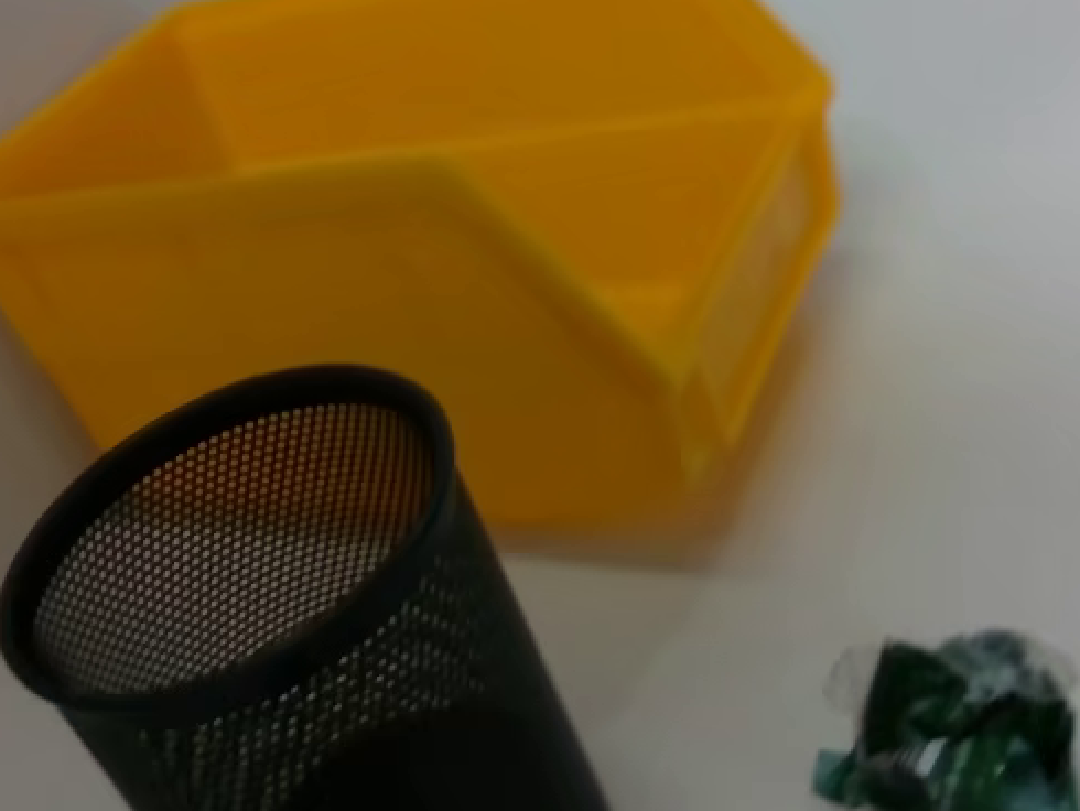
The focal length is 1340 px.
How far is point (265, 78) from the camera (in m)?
0.442
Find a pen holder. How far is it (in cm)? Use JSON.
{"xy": [314, 686], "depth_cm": 19.4}
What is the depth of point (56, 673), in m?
0.215
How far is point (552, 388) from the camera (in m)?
0.300
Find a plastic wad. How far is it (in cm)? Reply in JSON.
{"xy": [955, 741], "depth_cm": 22.5}
